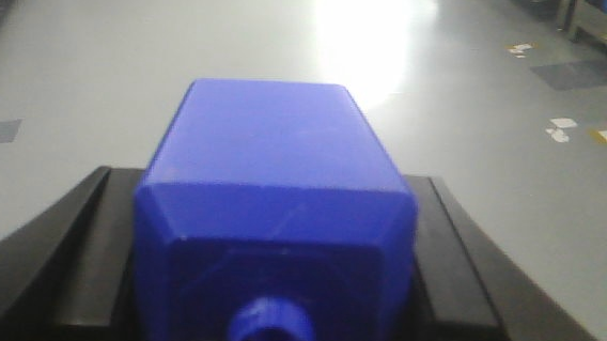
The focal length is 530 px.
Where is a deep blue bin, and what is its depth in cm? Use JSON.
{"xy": [276, 211], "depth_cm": 7.7}
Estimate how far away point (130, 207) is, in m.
0.099
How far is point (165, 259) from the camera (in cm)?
7.4
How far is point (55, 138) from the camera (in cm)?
182.4
